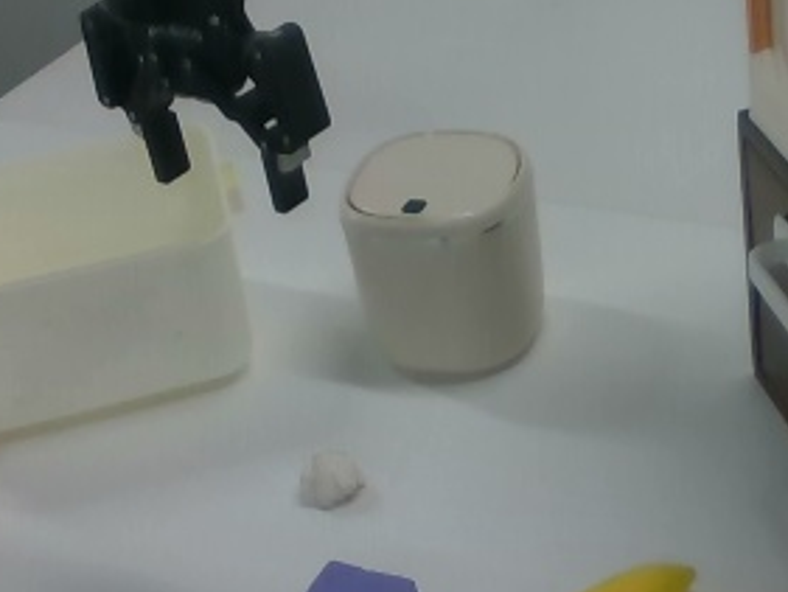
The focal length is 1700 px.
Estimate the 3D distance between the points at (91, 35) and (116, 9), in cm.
7.2
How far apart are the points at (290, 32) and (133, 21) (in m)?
0.08
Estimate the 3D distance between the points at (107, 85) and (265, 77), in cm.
12.9
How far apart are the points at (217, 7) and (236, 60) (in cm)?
2.9
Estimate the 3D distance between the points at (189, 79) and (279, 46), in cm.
6.0
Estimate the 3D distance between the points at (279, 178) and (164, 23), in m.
0.10
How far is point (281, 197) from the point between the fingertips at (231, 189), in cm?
5.2
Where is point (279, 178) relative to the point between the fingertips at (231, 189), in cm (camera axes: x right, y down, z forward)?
3.2, -0.3, -4.4
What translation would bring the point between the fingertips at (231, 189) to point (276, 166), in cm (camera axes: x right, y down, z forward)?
3.1, -0.9, -4.8
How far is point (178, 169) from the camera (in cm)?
96.4
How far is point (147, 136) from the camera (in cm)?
94.2
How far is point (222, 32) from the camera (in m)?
0.86
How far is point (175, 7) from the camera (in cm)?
84.4
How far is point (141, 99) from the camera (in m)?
0.92
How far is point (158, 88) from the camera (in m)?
0.92
